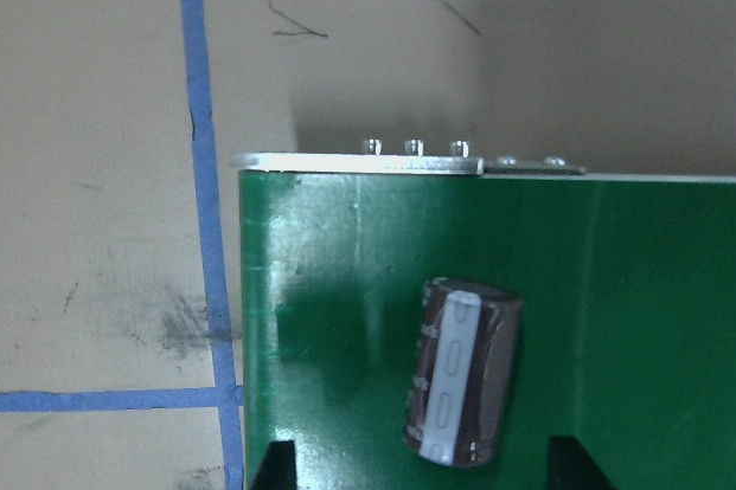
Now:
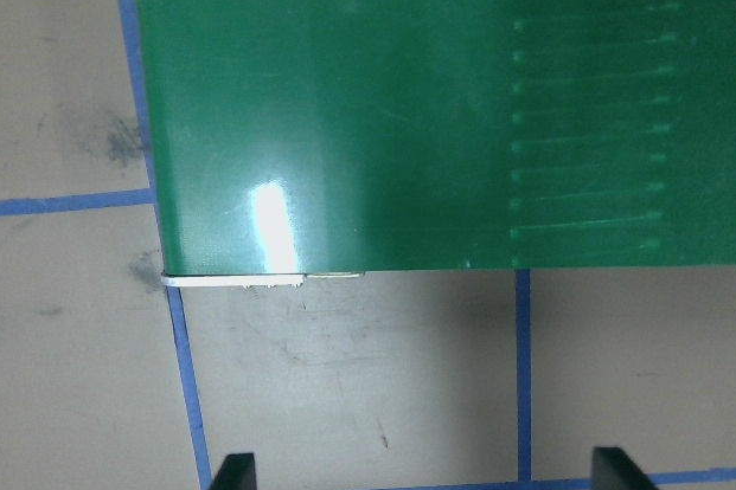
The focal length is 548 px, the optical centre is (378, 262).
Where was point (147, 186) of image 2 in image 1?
[212, 384]
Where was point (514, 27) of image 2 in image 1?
out of view
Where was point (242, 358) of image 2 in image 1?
out of view
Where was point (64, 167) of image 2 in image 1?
[98, 354]
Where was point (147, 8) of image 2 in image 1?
[259, 200]
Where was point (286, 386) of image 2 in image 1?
out of view
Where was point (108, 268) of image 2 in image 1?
[149, 486]
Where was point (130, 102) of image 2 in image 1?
[198, 275]
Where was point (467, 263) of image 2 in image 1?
out of view
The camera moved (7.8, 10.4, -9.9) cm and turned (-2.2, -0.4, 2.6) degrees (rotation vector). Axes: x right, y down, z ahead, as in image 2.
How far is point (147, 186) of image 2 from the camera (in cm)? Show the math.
Same point in image 1: (212, 384)
Lens distortion: small
Corrected for the turn = (212, 384) rotated by (2.2, 0.4, -2.6) degrees = (223, 369)
Shift in y = 369 - 186 = 183 px
Pixels from centre = 369 - 262 = 107 px
Depth = (focal length * move down - pixels from centre * move ahead) / shift = (548 * 10.4 - 107 * (-9.9)) / 183 = (5699.2 - (-1059.3)) / 183 = 6758.5 / 183 = 36.9 cm
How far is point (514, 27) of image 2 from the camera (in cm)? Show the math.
Same point in image 1: out of view, so can't triangulate
Estimated depth: about 28.1 cm
